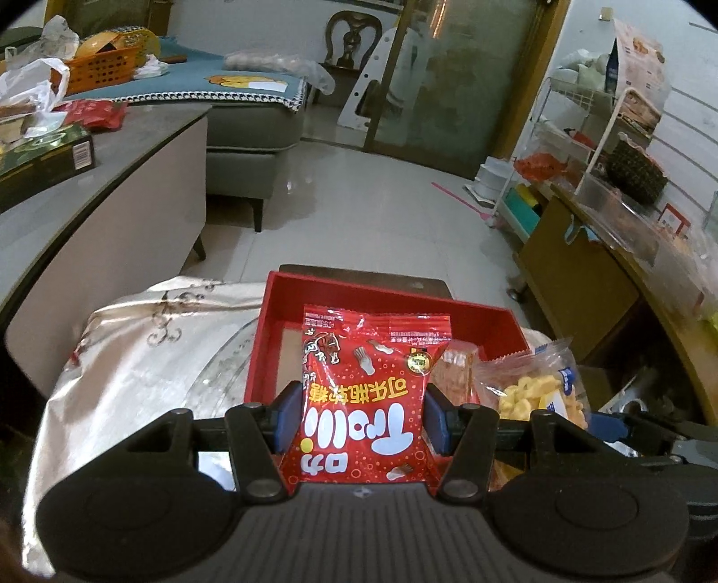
range delta the spot at (460, 83) minus the shiny cloth at (135, 359): 1165 millimetres
red box (x, y): (332, 287)
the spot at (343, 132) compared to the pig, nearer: not visible
